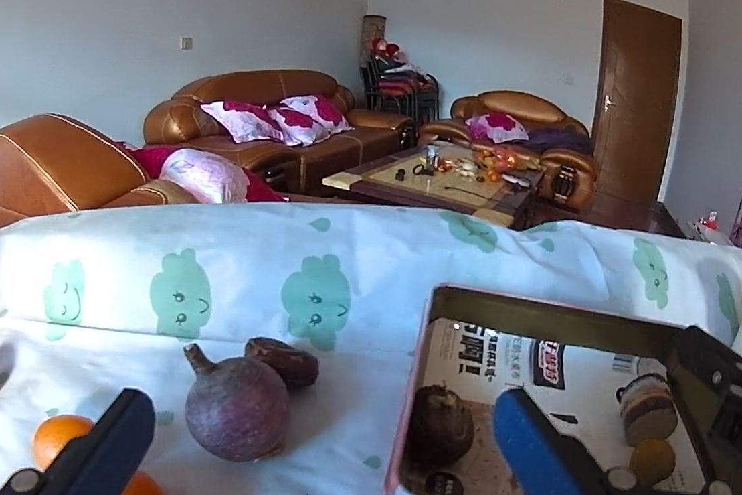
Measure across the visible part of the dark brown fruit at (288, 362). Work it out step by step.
Physical size ≈ 4.0 cm
Edge pixels: (255, 337), (315, 382)
Apparent size = √((315 - 255)² + (382 - 337)²) = 75 px
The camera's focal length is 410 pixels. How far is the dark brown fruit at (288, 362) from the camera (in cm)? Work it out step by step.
Distance = focal length × physical size / apparent size = 410 × 4.0 / 75 = 21.9 cm
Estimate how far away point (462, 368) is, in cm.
23.4
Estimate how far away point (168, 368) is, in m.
0.233
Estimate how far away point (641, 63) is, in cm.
274.4
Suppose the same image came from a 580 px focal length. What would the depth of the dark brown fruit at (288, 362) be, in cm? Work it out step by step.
Distance = focal length × physical size / apparent size = 580 × 4.0 / 75 = 30.9 cm
